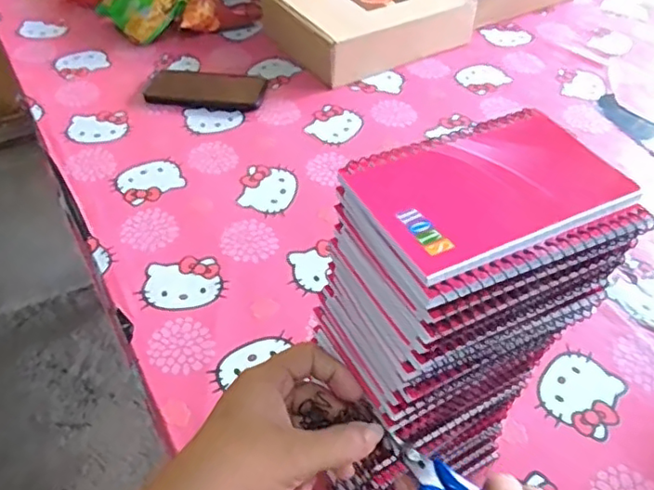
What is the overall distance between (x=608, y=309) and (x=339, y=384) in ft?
1.248

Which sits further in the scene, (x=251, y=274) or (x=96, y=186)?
(x=96, y=186)

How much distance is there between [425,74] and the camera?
3.082ft

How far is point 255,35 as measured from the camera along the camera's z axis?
102.3 cm

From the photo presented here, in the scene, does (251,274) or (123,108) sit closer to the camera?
(251,274)

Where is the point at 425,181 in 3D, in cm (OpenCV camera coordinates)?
(4.9, -3.1, 30.2)

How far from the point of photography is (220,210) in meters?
0.725

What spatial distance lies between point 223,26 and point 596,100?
58.2 cm

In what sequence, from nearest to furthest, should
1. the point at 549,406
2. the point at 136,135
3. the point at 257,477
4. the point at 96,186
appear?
the point at 257,477 → the point at 549,406 → the point at 96,186 → the point at 136,135

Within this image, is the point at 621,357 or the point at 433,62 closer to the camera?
the point at 621,357

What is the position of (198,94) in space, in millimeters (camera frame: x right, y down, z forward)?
(-180, -210, 879)

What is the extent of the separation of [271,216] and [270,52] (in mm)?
397

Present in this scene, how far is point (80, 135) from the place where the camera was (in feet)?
2.696

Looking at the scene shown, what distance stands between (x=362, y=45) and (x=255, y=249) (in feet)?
1.245

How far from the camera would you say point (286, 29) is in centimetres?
97.7

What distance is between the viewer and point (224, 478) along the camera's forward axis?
289 mm

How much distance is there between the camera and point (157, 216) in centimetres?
71.0

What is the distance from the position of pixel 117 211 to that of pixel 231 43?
1.372 feet

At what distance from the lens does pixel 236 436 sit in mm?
302

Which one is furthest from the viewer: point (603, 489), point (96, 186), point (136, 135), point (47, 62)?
point (47, 62)

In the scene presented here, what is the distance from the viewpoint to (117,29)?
998 millimetres

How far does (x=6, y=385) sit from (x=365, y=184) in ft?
5.082

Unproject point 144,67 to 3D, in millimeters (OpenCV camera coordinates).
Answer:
(-273, -264, 941)
